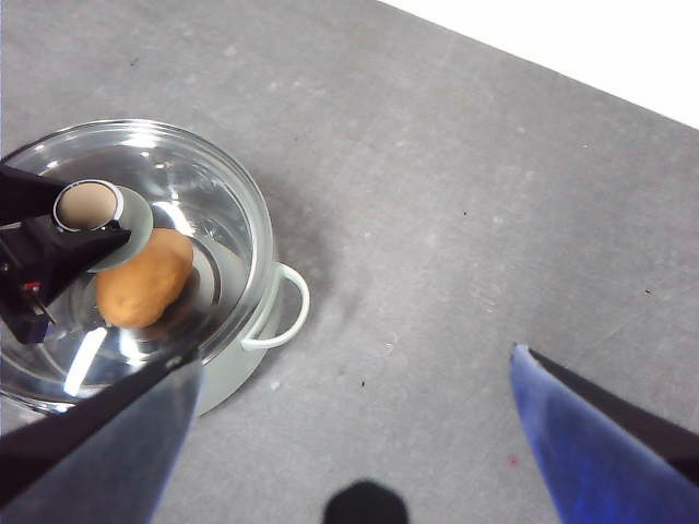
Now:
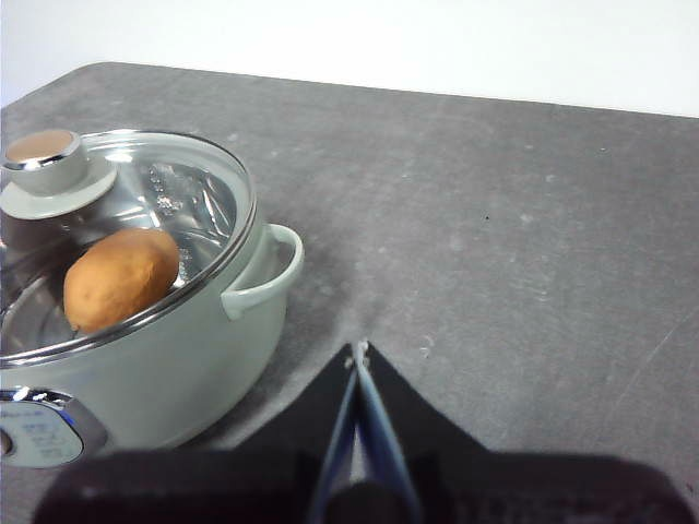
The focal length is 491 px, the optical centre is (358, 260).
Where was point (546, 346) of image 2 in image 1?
[482, 355]
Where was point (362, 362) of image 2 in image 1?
on the gripper
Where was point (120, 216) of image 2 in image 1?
hidden
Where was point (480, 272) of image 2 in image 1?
[446, 274]
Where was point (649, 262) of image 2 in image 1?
[583, 286]
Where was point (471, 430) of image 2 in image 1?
[412, 420]
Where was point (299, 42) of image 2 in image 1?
out of view
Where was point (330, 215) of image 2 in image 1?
[324, 184]
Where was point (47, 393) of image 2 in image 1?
hidden
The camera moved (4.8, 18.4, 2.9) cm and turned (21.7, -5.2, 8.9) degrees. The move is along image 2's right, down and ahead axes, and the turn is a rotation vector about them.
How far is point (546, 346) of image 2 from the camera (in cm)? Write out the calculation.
Same point in image 1: (482, 355)
Lens distortion: small
Corrected for the turn = (482, 355) rotated by (-21.7, 5.2, -8.9) degrees = (587, 551)
Disparity in y = 551 − 346 = 205 px
Pixels from centre = 551 − 260 = 291 px
Depth = (focal length × move down − pixels from centre × move ahead) / disparity = (491 × 18.4 − 291 × 2.9) / 205 = (9034.4 − 843.9) / 205 = 8190.5 / 205 = 40.0 cm
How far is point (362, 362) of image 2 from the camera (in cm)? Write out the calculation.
Same point in image 1: it moves with the camera, so can't triangulate
Estimated depth ≈ 11.5 cm
